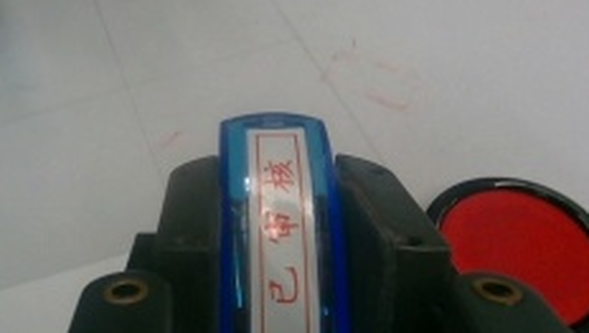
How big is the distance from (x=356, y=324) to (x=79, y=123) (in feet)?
0.665

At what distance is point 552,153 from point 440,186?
0.177 feet

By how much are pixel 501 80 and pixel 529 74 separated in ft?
0.048

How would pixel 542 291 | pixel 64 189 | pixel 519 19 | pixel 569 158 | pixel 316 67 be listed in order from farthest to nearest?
1. pixel 519 19
2. pixel 316 67
3. pixel 569 158
4. pixel 64 189
5. pixel 542 291

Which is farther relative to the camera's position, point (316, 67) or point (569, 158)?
point (316, 67)

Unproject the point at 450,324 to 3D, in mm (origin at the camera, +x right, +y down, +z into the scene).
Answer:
(19, 20, 71)

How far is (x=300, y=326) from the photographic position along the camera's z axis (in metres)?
0.078

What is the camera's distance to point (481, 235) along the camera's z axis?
0.211m

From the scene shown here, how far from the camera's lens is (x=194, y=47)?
0.927ft

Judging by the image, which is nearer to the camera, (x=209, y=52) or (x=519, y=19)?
(x=209, y=52)

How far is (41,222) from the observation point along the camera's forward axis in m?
0.216

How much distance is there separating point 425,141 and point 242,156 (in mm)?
177

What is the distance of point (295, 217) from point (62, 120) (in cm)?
20.1

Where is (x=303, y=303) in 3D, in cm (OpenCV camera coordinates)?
(0.1, 1.9, 7.9)

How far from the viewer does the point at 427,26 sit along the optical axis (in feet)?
0.984

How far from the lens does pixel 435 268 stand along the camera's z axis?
75 millimetres

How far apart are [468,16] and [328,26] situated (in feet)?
0.244

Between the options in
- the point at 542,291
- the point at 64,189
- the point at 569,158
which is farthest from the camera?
the point at 569,158

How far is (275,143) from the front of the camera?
88 millimetres

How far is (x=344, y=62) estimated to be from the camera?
11.04 inches

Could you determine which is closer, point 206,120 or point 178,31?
point 206,120

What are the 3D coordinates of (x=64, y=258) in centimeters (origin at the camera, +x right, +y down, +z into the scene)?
(-9.1, 3.6, 20.7)

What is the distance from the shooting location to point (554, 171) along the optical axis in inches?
9.71
